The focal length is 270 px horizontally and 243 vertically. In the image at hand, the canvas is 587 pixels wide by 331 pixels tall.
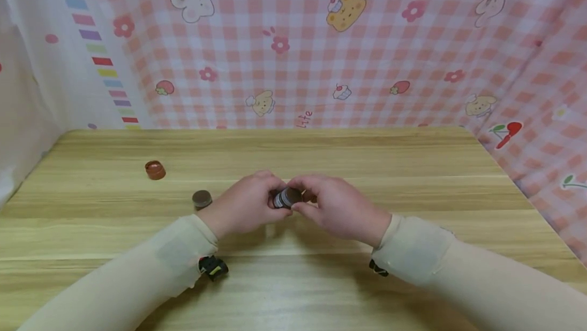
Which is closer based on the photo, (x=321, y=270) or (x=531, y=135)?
(x=321, y=270)

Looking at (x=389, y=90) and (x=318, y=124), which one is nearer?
(x=389, y=90)

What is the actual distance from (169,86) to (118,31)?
0.17 m

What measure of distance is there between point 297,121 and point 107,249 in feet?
1.57

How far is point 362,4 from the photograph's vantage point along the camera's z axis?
0.45m

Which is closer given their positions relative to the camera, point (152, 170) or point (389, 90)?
point (152, 170)

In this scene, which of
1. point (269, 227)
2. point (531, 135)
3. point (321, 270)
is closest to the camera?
point (321, 270)

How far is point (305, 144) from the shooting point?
0.64 metres

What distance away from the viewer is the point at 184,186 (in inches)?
20.98

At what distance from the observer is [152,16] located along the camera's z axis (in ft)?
1.45

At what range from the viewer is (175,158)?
583 millimetres

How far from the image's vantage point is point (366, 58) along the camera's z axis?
53.2 cm

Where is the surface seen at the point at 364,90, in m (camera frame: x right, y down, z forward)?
(0.156, -0.183, 0.597)

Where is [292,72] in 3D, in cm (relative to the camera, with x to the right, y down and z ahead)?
(-0.3, -21.1, 54.4)

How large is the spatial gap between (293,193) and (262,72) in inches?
11.48

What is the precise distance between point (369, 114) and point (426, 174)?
19.9 cm

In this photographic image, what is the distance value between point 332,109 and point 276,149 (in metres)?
0.17

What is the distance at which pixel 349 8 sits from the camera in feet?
1.49

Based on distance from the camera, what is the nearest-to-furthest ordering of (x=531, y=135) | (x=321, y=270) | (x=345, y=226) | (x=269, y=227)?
(x=345, y=226) < (x=321, y=270) < (x=269, y=227) < (x=531, y=135)

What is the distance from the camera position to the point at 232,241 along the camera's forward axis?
459mm

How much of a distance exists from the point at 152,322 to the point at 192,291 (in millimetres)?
63

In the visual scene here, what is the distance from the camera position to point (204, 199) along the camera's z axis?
47.9cm

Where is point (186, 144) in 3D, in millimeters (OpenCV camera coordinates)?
(-255, -56, 622)
